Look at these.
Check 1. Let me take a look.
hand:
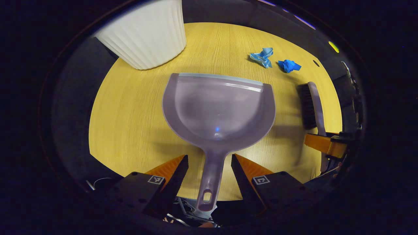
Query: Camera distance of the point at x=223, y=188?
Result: 16 centimeters
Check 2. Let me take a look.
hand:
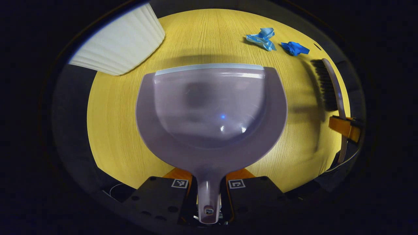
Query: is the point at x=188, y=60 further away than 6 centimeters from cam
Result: yes
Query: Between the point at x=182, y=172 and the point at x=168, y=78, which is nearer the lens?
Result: the point at x=182, y=172
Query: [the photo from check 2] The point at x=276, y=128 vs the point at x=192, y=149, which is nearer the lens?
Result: the point at x=276, y=128
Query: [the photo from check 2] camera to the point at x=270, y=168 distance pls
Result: 14 centimeters
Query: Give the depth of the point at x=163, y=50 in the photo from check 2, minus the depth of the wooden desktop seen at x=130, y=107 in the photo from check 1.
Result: -4 centimeters
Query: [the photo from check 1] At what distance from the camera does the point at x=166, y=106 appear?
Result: 15 centimeters
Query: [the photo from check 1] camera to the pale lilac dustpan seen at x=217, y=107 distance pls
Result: 19 centimeters
